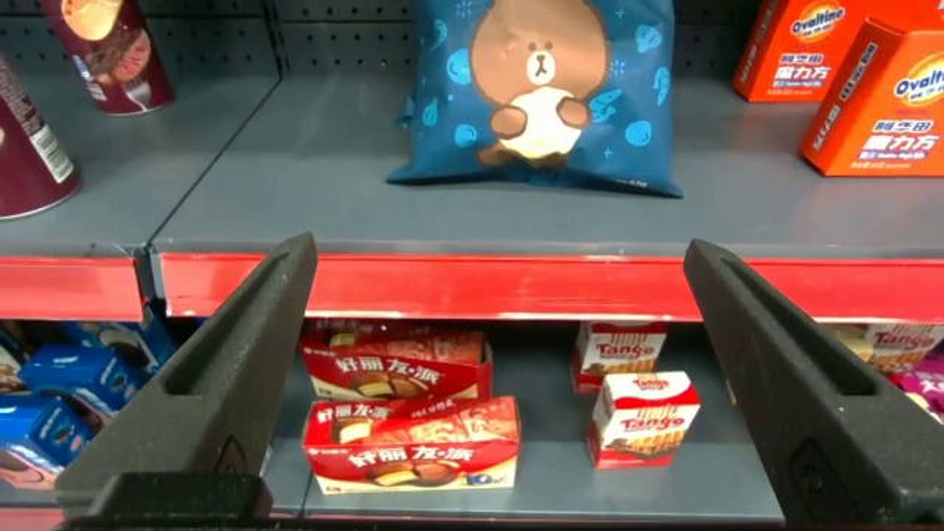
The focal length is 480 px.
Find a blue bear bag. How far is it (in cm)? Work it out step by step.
Pixel: (539, 105)
Edge pixels: (410, 98), (670, 98)
Span in pixels = 670 - 410 = 260 px
Physical span ≈ 17.7 cm
Depth = focal length · physical span / span in pixels = 480 · 17.7 / 260 = 32.7 cm
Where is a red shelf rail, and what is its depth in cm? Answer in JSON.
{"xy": [431, 286], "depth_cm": 30.3}
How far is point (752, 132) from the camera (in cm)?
42.8
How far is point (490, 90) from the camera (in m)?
0.298
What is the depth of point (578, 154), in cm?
32.2
